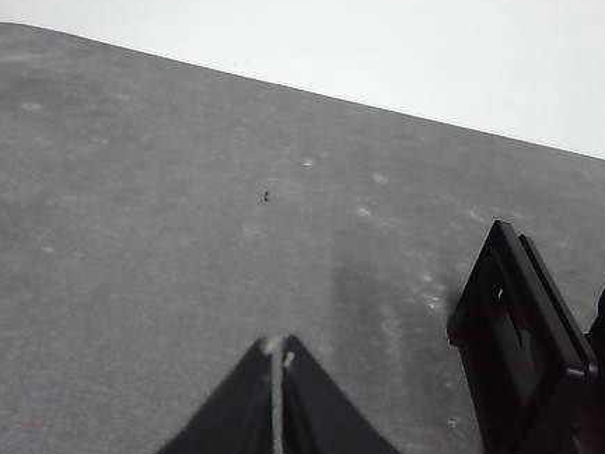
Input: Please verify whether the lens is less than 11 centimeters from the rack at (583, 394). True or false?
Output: false
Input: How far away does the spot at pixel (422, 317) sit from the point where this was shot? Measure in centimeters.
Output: 39.6 centimeters or so.
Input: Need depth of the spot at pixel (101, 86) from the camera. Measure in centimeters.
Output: I'd say 60.7 centimeters.
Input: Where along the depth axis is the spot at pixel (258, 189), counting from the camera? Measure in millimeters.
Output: The spot at pixel (258, 189) sits about 492 millimeters away.
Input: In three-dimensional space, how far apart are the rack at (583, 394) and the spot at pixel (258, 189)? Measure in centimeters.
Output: The distance is about 29.4 centimeters.
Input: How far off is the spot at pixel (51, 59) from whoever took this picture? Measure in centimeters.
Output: Estimated at 63.9 centimeters.
